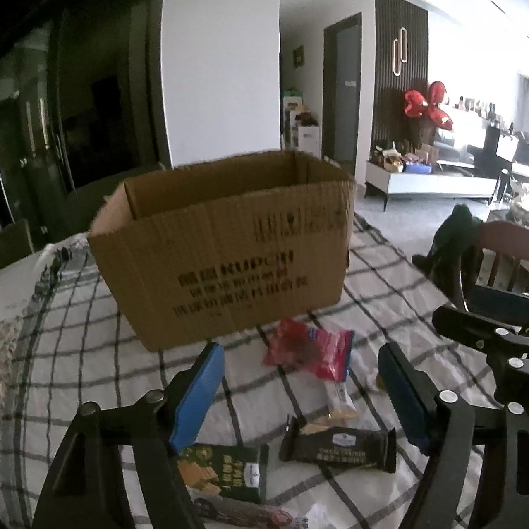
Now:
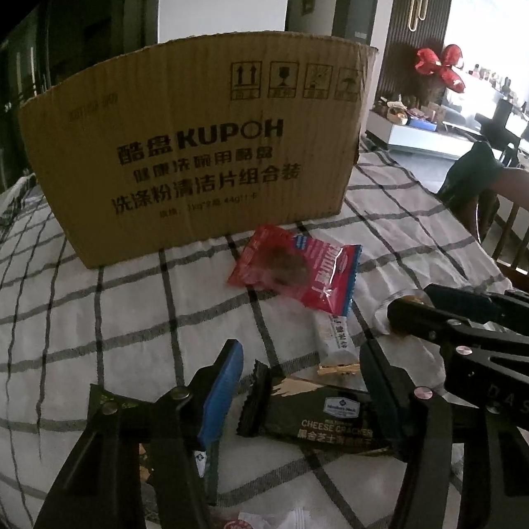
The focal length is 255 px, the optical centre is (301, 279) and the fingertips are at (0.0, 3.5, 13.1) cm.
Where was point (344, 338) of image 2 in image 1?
[344, 396]
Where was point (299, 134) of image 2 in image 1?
[305, 257]
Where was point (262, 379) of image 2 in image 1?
[292, 425]
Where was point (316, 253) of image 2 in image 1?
[323, 341]
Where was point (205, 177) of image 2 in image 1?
[241, 292]
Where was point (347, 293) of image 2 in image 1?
[345, 366]
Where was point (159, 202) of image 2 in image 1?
[209, 308]
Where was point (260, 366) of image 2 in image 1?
[290, 417]
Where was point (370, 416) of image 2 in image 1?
[367, 442]
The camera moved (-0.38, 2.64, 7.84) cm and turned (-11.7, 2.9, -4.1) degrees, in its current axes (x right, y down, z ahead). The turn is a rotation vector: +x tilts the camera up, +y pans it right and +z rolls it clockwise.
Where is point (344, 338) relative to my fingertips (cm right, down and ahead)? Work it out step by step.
Same point in image 1: (344, 396)
Lens distortion: too large to triangulate
Depth by eye ≈ 14.1 cm
Right of the camera ≈ 2.5 cm
Down from the camera ≈ 3.4 cm
From the fingertips = (right, down, depth) − fingertips = (2.5, 3.4, 14.1) − (0.0, 3.5, 13.1) = (2.5, -0.1, 1.0) cm
Would the fingertips close on that exact spot? maybe
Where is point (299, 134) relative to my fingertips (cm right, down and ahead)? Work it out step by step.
Same point in image 1: (305, 257)
Lens distortion: too large to triangulate
Depth by eye ≈ 14.5 cm
Right of the camera ≈ -0.1 cm
Down from the camera ≈ -9.3 cm
From the fingertips = (right, down, depth) − fingertips = (-0.1, -9.3, 14.5) − (0.0, 3.5, 13.1) = (-0.1, -12.8, 1.4) cm
Would the fingertips close on that exact spot? no
